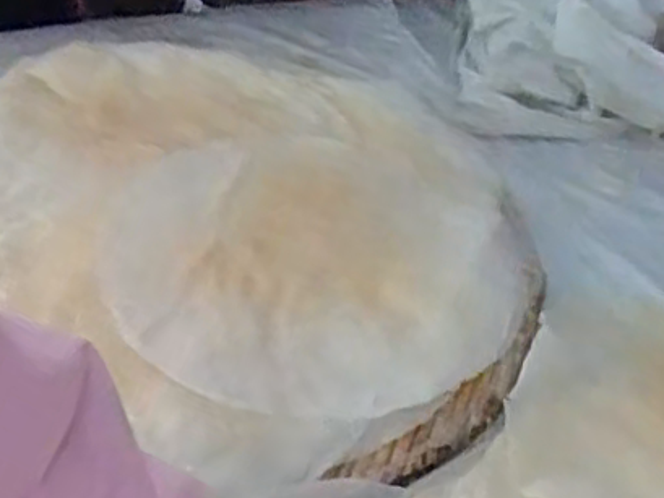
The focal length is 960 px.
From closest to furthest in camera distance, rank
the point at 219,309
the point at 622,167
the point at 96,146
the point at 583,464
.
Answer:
the point at 583,464 → the point at 219,309 → the point at 96,146 → the point at 622,167

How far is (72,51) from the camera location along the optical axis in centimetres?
104.5

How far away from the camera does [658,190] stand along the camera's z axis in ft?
3.435

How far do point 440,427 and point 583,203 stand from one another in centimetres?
37.7

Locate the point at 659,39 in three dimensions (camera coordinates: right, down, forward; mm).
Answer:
(363, -232, 1065)

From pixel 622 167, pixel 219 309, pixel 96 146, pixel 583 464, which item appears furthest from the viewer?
pixel 622 167

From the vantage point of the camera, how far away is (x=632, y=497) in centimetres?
70.9

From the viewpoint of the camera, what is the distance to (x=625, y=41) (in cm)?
104.4

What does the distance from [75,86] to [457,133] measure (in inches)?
16.54

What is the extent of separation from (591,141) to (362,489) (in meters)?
0.565

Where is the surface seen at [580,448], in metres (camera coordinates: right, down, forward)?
(0.193, 0.155, 0.747)

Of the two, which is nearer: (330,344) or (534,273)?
(330,344)

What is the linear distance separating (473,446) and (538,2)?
0.551 metres

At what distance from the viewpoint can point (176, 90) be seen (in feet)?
3.376

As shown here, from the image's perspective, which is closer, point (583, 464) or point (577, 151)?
point (583, 464)

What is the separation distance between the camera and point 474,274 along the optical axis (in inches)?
35.09

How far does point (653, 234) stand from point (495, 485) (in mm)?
405

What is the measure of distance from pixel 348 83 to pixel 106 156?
307mm

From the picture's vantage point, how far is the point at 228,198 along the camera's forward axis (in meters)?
0.909

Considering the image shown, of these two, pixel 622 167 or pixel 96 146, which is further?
pixel 622 167

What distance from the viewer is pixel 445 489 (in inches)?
27.79

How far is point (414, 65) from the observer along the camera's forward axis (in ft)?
3.889

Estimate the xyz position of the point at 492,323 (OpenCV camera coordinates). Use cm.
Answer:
(14.0, 6.5, 83.6)
